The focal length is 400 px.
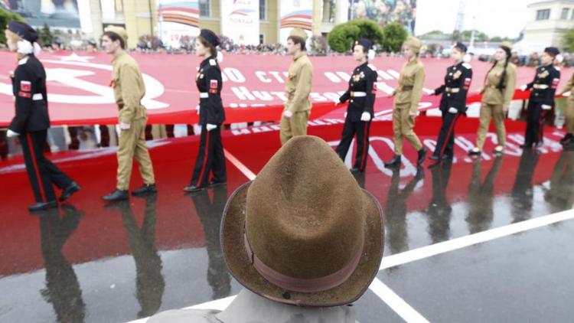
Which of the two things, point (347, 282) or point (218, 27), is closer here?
point (347, 282)

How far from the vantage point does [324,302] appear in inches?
41.6

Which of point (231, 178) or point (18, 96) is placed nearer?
point (18, 96)

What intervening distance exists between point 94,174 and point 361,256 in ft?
18.0

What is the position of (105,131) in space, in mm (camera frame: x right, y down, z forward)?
(-3795, -631, 8312)

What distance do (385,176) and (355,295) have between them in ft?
17.0

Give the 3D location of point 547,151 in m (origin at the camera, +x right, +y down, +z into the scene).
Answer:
(5.17, -0.20, 7.89)

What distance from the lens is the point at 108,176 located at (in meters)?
5.73

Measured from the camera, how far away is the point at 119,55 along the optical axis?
4.61 metres

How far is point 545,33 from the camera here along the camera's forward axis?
75625mm

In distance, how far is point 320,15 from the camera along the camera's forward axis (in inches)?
1951

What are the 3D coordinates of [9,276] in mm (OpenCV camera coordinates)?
(-2292, 952, 3289)

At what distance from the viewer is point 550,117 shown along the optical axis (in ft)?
37.3

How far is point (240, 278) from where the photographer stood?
109 centimetres

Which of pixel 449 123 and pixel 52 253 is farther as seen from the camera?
pixel 449 123

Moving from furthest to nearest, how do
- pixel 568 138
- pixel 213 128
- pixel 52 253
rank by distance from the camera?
pixel 568 138 → pixel 213 128 → pixel 52 253

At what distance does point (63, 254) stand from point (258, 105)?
14.4 feet

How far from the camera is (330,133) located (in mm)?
8703

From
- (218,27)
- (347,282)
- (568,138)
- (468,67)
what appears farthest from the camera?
(218,27)

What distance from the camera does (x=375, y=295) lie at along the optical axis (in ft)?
9.93

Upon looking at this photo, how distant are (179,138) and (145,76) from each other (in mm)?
1332

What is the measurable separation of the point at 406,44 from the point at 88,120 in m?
4.86

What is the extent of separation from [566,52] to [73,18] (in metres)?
64.7
